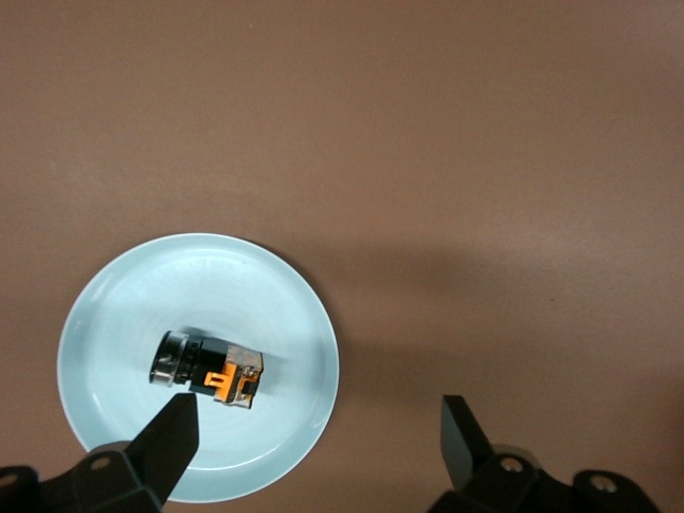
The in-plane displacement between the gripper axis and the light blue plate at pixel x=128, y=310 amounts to 0.14 m to the left and 0.02 m up.
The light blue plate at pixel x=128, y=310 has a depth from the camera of 0.29 m.
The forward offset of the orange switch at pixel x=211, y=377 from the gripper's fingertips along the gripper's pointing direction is 0.09 m.
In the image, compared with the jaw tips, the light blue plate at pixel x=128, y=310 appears higher.
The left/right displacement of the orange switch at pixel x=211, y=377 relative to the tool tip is 0.07 m to the left.
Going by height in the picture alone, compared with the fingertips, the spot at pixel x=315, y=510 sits lower.
